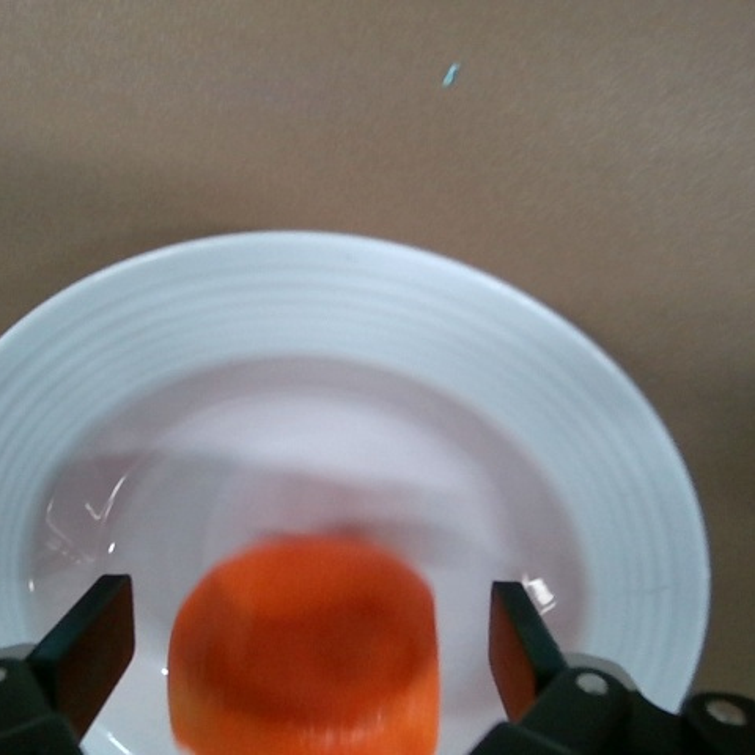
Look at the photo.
(1) Camera-to-plate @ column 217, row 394 range? Reply in plain English.
Solution: The range from the camera to the plate is 16.3 centimeters.
(2) Horizontal and vertical move so the jaws point at the plate? Reply in plain English.
Solution: To point right at the plate, I need to shift 2.5 centimeters left and 6.0 centimeters up.
